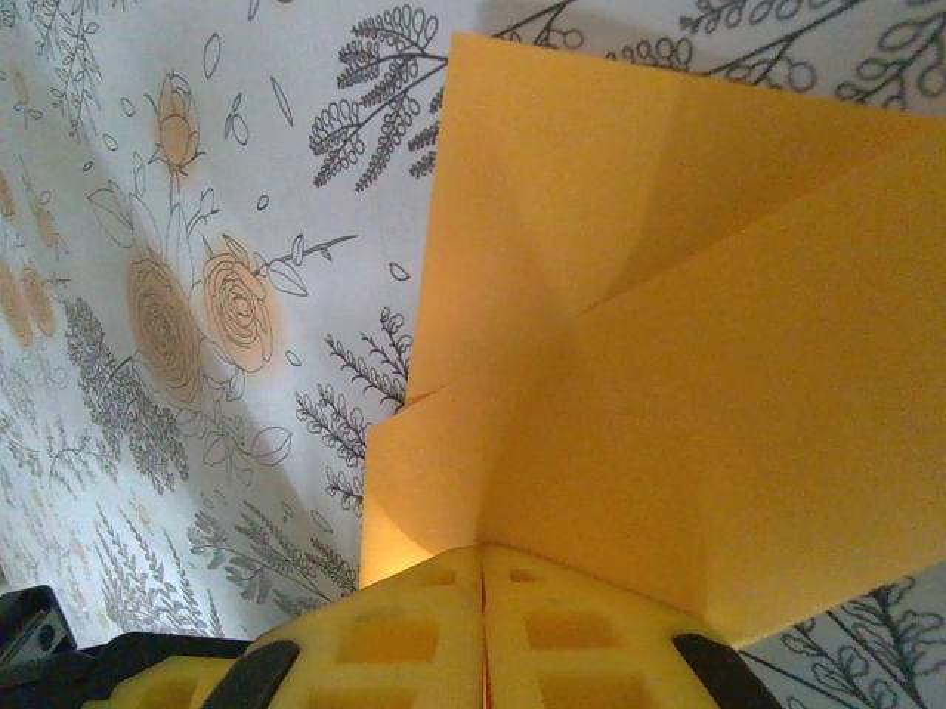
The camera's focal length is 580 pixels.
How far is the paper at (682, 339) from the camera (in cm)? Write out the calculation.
True size ≈ 5.8 cm
Edges: (642, 593), (723, 82)
Apparent size = √((723 - 642)² + (593 - 82)²) = 517 px
Distance = focal length · true size / apparent size = 580 · 5.8 / 517 = 6.5 cm
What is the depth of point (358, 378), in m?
0.102
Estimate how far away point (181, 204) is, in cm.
12.5
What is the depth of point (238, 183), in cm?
10.9
